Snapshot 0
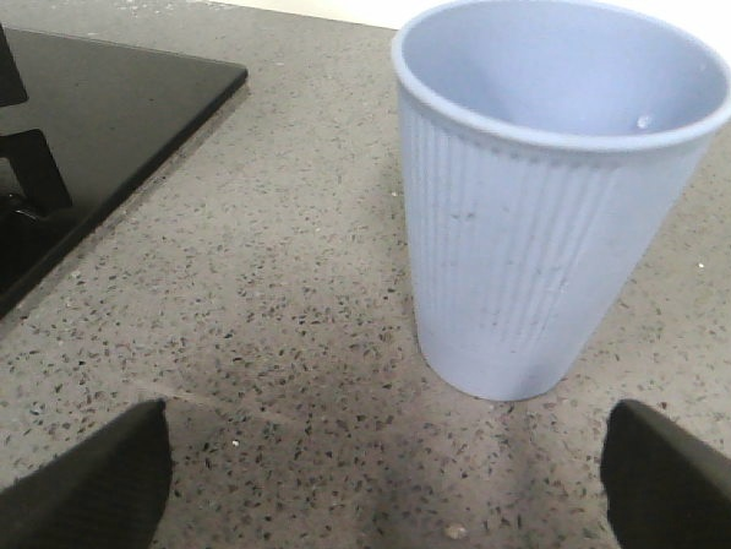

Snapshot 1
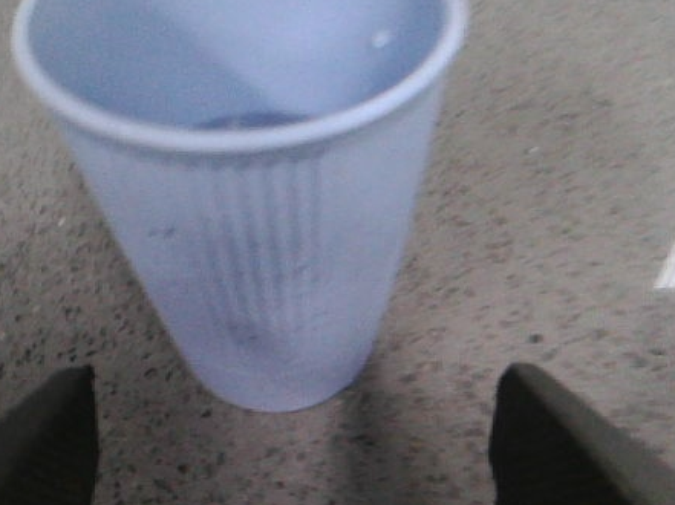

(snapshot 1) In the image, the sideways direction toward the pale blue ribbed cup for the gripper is left.
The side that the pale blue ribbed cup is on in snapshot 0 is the right.
